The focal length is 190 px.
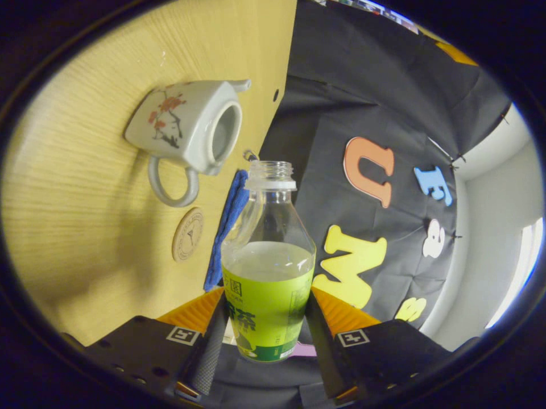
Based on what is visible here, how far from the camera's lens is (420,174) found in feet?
2.681

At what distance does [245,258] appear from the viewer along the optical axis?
3.79 inches

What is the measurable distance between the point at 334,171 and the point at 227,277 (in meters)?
0.717

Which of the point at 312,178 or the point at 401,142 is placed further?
the point at 401,142

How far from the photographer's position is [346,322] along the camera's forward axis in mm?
77

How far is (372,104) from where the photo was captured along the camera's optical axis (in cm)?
80.8

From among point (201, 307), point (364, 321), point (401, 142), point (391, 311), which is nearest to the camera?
point (364, 321)

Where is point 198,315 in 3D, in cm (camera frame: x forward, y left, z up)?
(8.5, 4.5, -7.6)

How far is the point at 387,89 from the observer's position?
66.3 centimetres

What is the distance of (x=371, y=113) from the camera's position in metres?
0.808

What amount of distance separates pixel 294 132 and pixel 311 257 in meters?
0.744

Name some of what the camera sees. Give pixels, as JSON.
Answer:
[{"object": "coaster", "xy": [187, 233]}]

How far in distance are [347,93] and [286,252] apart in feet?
3.610

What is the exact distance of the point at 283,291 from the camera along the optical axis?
0.093 meters

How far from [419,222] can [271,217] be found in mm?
1034

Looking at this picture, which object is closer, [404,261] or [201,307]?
[201,307]

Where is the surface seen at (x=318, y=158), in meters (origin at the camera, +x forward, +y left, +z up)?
(0.724, -0.191, 0.220)

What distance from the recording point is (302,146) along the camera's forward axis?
28.45 inches
